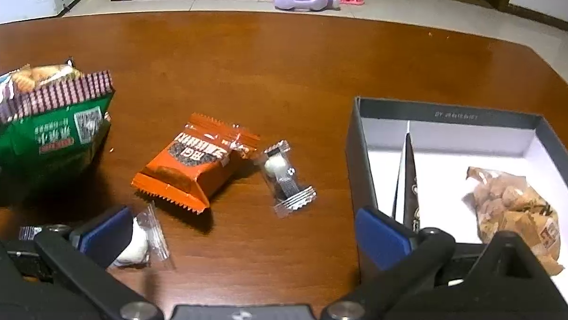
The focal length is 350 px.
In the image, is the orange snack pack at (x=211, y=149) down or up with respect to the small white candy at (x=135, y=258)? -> Up.
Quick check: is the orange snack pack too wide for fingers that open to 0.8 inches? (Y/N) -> Y.
